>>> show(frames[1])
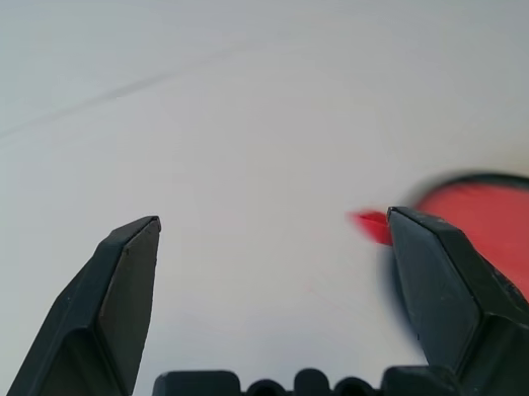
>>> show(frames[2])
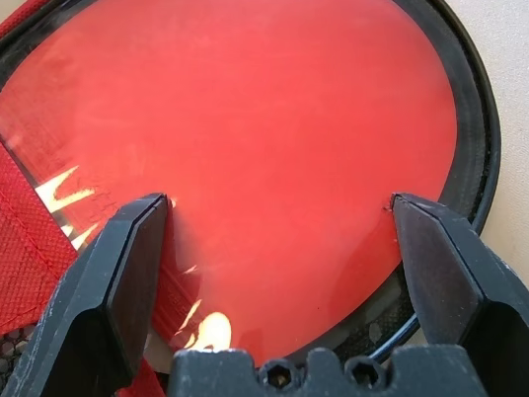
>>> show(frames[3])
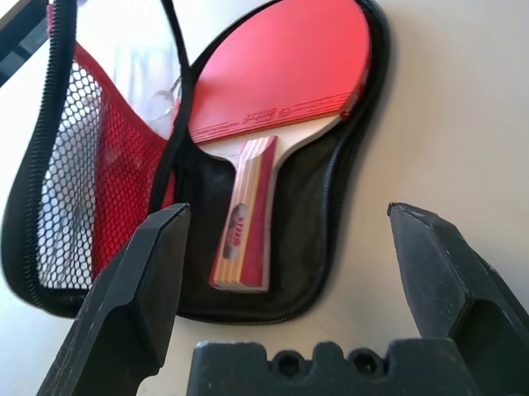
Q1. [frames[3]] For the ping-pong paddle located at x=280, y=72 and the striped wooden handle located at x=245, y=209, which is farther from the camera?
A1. The ping-pong paddle.

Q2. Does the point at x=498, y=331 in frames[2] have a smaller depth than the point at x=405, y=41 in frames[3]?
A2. Yep.

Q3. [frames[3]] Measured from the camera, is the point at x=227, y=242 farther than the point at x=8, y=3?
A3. Nope.

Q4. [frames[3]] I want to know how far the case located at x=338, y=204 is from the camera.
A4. 187 mm.

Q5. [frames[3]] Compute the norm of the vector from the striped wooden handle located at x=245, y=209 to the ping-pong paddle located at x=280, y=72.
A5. 119 mm.

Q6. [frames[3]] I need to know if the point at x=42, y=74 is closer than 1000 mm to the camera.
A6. Yep.

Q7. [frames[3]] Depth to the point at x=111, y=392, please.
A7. 71 mm.

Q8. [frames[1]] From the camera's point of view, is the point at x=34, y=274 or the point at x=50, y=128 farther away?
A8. The point at x=50, y=128.

